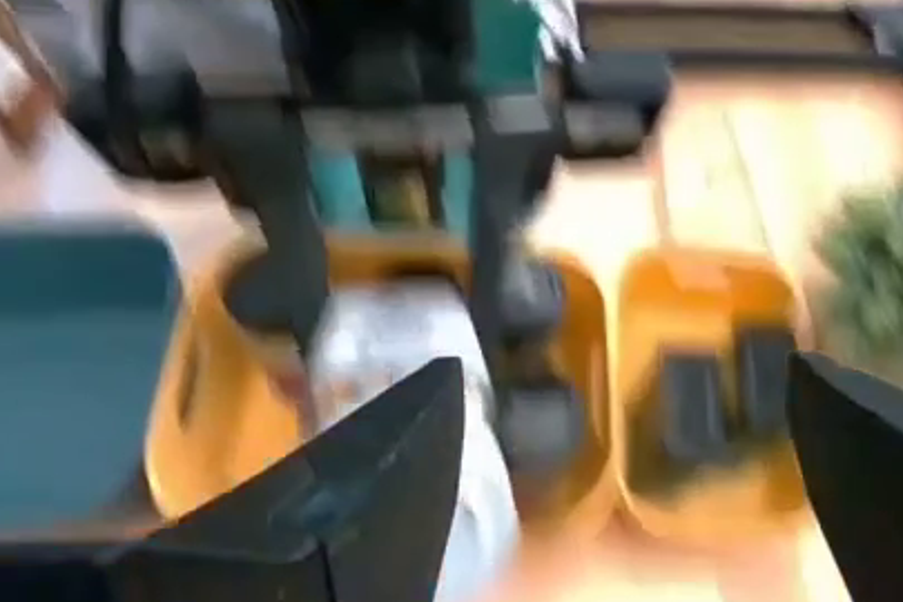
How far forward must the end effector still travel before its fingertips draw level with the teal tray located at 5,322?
~272 mm.
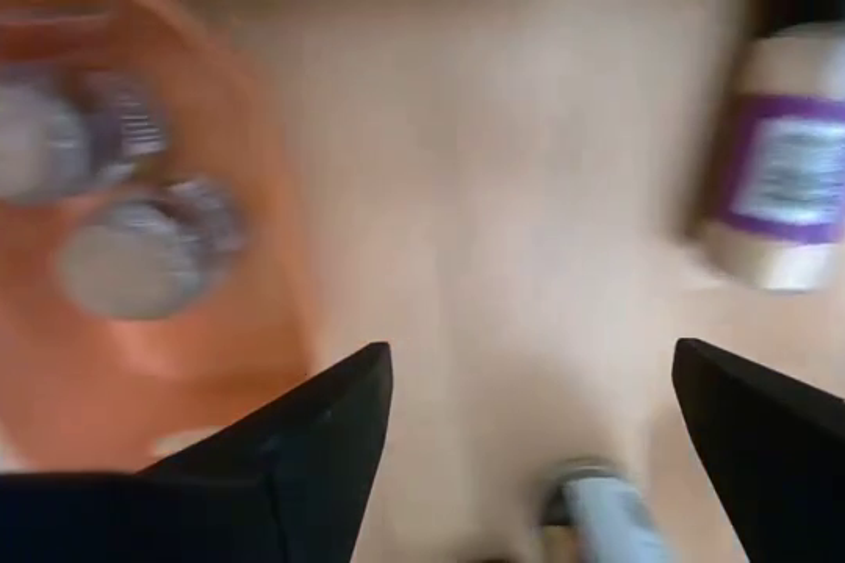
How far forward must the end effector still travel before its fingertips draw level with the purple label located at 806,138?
~85 mm.
